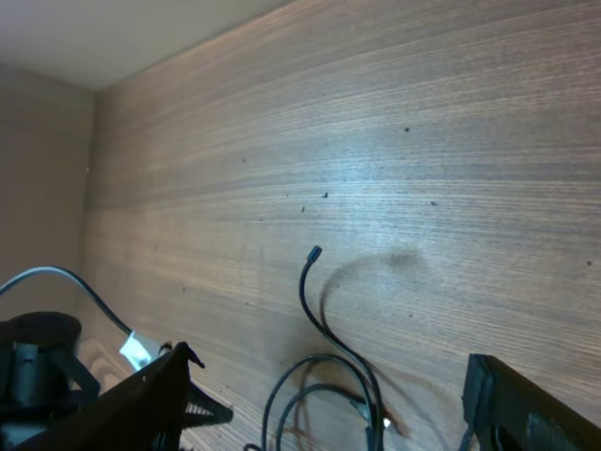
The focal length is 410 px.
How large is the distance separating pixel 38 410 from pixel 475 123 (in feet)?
1.413

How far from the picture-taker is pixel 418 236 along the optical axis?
358 millimetres

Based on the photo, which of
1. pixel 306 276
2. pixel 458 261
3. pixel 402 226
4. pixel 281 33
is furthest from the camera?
pixel 281 33

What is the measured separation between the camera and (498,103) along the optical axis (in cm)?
31.5

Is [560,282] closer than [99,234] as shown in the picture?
Yes

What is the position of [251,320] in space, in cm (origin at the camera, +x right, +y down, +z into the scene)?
(-6.1, 11.9, 52.0)

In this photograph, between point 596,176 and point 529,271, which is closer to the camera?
point 596,176

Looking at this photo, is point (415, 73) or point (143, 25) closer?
point (415, 73)

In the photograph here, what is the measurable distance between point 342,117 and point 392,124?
0.067 meters

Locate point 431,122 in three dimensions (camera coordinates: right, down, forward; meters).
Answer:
(0.118, -0.093, 0.358)

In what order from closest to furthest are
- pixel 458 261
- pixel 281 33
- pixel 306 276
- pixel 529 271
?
pixel 529 271 < pixel 458 261 < pixel 306 276 < pixel 281 33

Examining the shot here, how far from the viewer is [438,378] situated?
13.19 inches

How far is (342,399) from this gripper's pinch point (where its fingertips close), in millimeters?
345

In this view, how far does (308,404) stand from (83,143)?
2.719 ft

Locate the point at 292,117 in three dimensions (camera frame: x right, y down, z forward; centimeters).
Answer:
(-0.9, -13.0, 49.0)

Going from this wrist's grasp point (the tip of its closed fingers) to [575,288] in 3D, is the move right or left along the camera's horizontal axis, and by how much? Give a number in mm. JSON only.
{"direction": "right", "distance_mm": 185}

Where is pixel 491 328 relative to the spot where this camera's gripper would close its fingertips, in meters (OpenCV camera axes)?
(0.143, 0.047, 0.212)

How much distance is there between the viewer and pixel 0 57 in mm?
832

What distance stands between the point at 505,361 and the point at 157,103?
0.699 meters

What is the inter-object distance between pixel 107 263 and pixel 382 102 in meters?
0.703

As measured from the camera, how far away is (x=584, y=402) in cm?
25.9

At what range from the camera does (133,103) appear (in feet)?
2.739

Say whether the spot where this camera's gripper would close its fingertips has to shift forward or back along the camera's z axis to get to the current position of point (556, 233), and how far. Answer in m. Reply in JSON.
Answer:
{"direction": "forward", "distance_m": 0.184}

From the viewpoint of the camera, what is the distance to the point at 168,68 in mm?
734

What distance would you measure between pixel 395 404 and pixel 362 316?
3.32 inches

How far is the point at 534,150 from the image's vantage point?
0.293 m

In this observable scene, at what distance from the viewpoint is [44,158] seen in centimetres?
92.7
